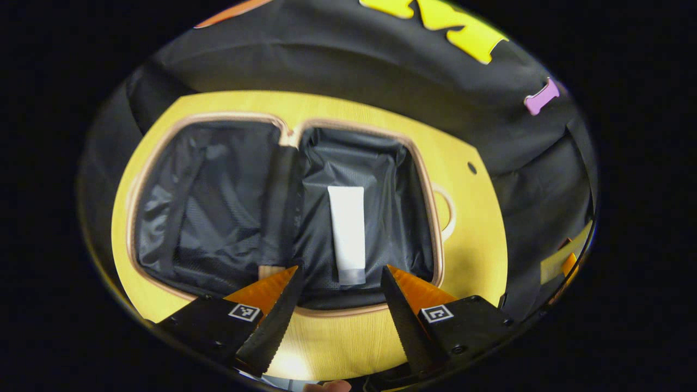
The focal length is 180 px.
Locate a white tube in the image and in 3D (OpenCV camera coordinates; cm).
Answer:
(347, 231), at (0.0, 5.6, 24.9)

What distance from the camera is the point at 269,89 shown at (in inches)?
12.01

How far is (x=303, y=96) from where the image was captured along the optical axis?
0.339 m

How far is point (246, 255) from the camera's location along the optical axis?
163mm

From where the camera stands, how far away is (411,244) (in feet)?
0.836

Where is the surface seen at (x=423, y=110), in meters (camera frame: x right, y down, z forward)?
(0.213, -0.278, 0.392)

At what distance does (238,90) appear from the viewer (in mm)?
281

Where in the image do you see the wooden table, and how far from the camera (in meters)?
(468, 239), 0.352 meters

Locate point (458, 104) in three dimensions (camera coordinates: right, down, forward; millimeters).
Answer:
(315, -303, 347)

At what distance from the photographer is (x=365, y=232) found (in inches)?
10.37

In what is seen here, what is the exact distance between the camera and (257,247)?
0.169 meters

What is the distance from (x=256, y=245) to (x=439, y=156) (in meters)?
0.472

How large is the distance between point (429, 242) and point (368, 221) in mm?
103

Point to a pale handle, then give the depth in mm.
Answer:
[447,212], 354 mm

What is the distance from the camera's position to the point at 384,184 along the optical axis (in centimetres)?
30.5

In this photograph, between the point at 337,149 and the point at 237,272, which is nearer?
the point at 237,272

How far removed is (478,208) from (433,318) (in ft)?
1.637

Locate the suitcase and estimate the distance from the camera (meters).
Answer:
[218, 207], 0.168 meters

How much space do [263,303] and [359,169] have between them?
0.271 m
